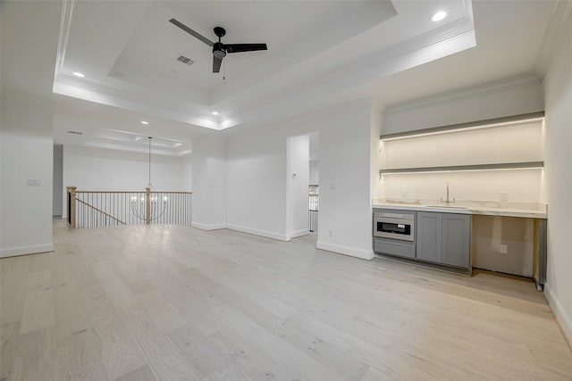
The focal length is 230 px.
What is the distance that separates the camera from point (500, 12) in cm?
201

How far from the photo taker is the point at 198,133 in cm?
636

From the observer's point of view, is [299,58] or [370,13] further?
[299,58]

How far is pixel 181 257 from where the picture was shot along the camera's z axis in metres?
3.85

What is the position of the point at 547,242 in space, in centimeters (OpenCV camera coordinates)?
(297, 59, 261)

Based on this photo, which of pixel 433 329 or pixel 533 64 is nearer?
pixel 433 329

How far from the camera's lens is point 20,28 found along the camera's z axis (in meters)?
2.20

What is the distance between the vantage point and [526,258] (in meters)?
3.11

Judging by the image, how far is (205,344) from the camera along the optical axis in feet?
5.55

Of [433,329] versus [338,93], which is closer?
[433,329]

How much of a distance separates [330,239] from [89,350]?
352cm

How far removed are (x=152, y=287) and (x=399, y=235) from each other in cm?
349

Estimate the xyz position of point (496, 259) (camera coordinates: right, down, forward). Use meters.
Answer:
(3.05, 1.00, 3.33)

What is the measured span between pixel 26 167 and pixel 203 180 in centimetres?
336

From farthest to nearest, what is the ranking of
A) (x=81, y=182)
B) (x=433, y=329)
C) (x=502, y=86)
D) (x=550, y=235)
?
(x=81, y=182) → (x=502, y=86) → (x=550, y=235) → (x=433, y=329)

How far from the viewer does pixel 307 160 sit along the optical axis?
572 centimetres

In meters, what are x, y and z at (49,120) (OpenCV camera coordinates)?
(-4.20, -1.24, 4.08)

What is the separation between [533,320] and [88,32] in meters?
5.42

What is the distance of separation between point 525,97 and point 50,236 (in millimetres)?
7798

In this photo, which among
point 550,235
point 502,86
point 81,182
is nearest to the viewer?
point 550,235

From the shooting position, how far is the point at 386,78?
123 inches

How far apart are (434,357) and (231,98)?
16.1 feet

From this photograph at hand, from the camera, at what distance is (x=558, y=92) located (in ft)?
7.50
